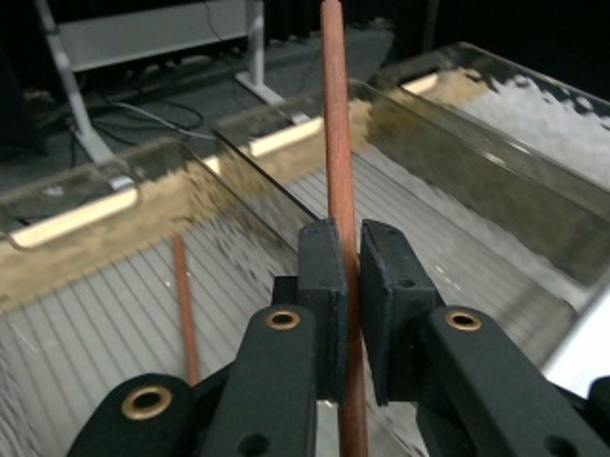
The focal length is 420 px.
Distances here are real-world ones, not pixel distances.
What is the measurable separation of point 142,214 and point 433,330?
28.3cm

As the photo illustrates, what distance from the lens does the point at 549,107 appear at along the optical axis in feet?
1.39

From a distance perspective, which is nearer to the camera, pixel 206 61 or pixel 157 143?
pixel 157 143

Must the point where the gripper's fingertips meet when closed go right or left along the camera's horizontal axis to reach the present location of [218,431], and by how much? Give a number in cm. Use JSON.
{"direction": "left", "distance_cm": 2.1}

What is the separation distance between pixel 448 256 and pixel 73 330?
0.28 meters

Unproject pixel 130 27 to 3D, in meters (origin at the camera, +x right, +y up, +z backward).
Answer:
(-0.603, 0.696, -1.430)

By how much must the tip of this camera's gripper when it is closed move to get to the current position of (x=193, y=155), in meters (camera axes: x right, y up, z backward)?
(-0.088, 0.058, -0.173)

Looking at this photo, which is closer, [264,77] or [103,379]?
[103,379]

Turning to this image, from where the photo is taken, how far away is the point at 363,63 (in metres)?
2.06

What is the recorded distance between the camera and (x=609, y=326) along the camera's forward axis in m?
0.30

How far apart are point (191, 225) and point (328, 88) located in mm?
230

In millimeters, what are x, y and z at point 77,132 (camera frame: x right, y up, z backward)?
(-842, 356, -1532)

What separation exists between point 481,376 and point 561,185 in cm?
29.8

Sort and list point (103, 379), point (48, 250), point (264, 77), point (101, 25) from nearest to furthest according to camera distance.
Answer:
point (103, 379) → point (48, 250) → point (101, 25) → point (264, 77)

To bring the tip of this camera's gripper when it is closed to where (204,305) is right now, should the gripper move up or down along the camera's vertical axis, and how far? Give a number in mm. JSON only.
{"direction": "down", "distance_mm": 46}

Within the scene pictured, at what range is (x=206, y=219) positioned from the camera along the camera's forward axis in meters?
0.32

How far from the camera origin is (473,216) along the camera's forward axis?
35.3cm

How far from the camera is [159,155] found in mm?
293

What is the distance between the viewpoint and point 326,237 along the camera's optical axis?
95 millimetres

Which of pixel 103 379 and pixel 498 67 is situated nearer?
pixel 103 379

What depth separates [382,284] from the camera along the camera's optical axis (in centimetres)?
7.8

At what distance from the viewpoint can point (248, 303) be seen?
11.36 inches

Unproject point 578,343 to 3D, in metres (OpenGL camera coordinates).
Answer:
(0.191, -0.081, -0.284)

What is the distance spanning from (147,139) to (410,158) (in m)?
1.37

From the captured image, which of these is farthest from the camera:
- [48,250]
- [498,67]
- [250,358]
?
[498,67]

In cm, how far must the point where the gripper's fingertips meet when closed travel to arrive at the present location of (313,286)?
3.9

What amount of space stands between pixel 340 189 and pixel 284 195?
0.15 meters
